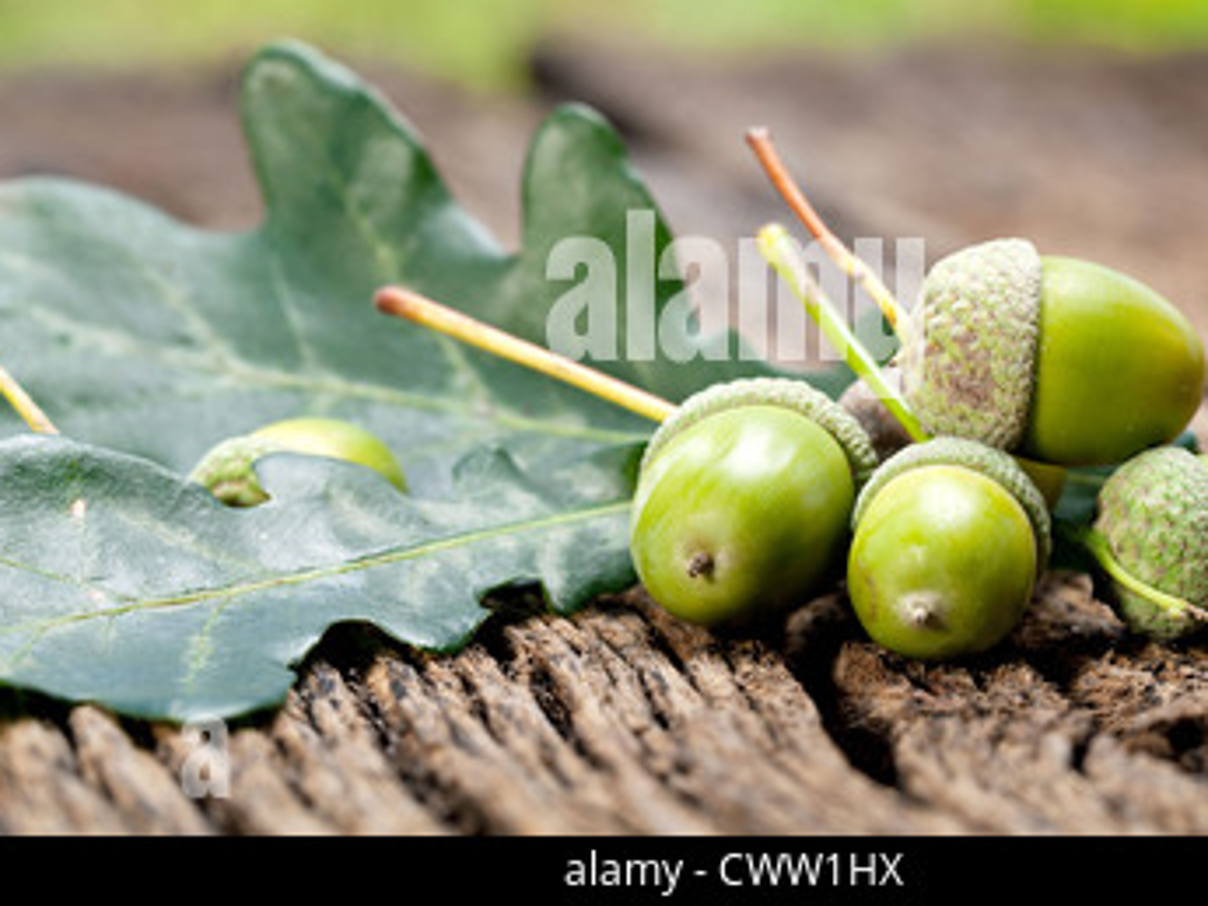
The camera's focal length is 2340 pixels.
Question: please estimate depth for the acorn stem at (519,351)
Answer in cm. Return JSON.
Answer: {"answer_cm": 20}

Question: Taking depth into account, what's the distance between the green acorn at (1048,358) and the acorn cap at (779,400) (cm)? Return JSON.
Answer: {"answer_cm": 2}

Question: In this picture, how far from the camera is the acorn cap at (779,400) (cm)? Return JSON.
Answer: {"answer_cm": 19}

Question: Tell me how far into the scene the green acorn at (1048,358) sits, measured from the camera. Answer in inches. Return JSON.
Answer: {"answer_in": 7}

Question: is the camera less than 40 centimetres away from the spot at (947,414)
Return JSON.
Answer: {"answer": true}

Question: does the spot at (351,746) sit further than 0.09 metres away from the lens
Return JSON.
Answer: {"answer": true}

